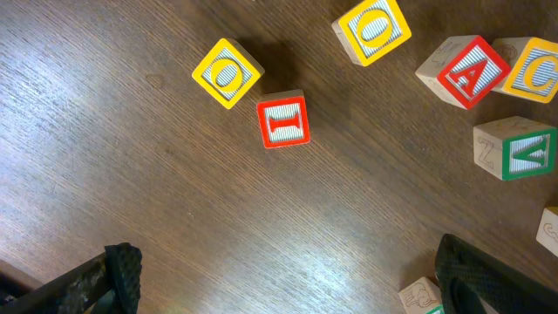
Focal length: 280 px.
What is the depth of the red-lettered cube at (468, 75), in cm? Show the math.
True span: about 4.0 cm
Edge pixels: (440, 47), (486, 93)
Apparent span = sqrt((486 - 440)^2 + (93 - 47)^2) = 65 px
Distance = focal length * true span / apparent span = 280 * 4.0 / 65 = 17.2 cm
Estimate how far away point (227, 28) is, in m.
0.18
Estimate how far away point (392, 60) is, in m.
0.19
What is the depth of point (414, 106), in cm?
19.7
